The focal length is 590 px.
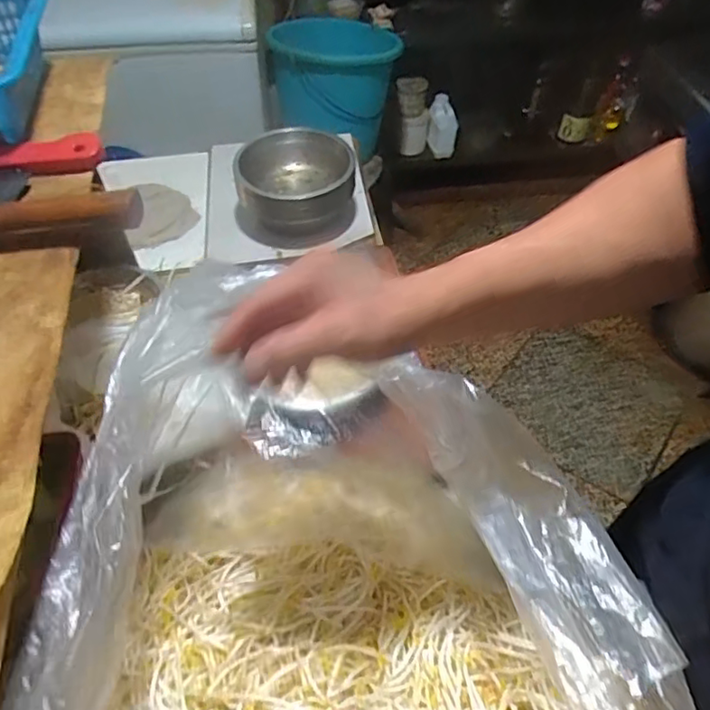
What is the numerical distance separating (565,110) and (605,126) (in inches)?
6.02

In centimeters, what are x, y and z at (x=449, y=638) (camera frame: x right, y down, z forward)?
(8.2, 24.5, 50.9)

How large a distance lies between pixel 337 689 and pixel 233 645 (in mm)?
95

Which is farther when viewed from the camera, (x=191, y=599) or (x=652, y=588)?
(x=191, y=599)

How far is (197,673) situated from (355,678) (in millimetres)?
127

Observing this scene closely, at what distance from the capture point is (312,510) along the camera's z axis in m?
0.556

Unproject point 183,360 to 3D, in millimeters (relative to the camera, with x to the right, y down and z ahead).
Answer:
(-123, 4, 424)

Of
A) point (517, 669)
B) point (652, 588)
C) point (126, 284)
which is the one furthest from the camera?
point (126, 284)

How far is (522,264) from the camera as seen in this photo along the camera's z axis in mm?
407

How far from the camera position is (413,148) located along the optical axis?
203.2cm

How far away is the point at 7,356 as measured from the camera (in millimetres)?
389

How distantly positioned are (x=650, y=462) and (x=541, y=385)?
0.335 meters

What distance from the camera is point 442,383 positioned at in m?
0.518

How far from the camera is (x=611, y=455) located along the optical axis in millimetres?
1533

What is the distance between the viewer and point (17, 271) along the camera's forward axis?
436mm

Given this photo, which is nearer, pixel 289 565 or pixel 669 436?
pixel 289 565

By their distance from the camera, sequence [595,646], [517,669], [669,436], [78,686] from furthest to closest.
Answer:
[669,436]
[517,669]
[595,646]
[78,686]

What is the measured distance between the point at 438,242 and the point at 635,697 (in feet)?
6.043

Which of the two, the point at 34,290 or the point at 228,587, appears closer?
the point at 34,290

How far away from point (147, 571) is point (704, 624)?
0.460 meters

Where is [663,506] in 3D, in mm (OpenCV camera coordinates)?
(257, 126, 490)

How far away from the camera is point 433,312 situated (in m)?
0.392

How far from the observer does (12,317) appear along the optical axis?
408 mm
